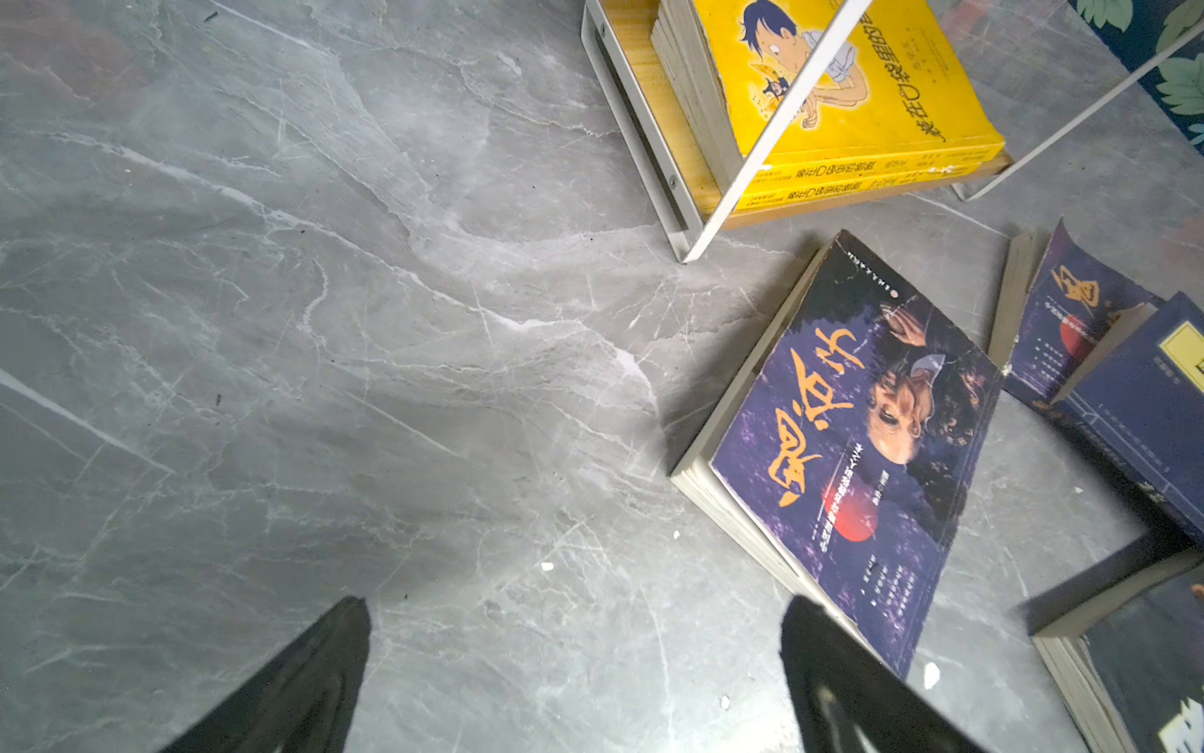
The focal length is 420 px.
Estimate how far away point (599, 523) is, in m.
0.22
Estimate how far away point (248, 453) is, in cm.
20.1
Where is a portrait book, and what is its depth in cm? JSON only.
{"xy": [829, 461], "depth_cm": 22.8}
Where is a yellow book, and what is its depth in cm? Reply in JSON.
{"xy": [892, 116], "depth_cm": 27.4}
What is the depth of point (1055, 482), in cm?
28.1
